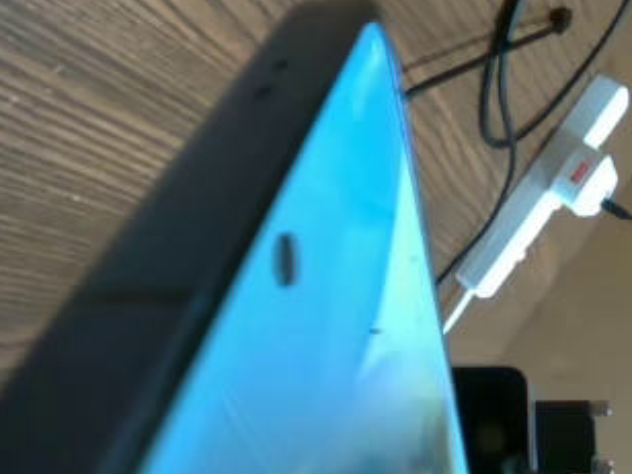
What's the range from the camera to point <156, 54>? 22 cm
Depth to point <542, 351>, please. 88 cm
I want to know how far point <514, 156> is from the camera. 47 cm
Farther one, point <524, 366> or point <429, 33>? point <524, 366>
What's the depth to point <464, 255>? 53 cm
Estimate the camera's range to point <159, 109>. 23 cm
